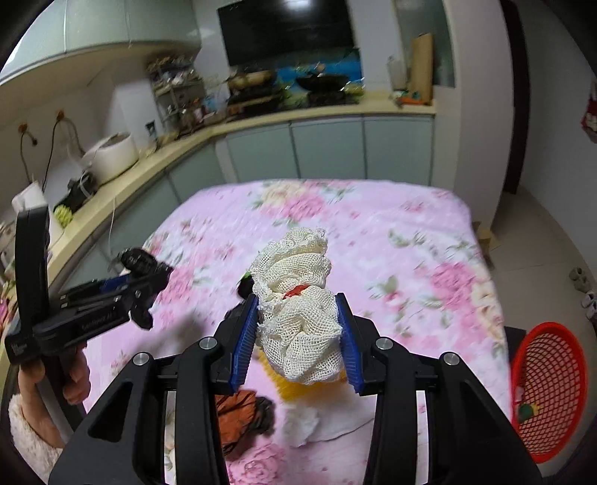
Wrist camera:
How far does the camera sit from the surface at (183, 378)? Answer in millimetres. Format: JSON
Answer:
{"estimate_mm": 56}
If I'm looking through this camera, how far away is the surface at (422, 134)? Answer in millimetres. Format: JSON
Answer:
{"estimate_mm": 948}
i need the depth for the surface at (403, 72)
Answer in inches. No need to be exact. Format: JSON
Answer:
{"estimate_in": 42}
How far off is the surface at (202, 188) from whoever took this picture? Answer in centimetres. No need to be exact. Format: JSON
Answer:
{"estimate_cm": 107}
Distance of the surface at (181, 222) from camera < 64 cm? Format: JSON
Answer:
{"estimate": true}
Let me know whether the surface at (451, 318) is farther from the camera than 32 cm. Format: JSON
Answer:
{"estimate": false}
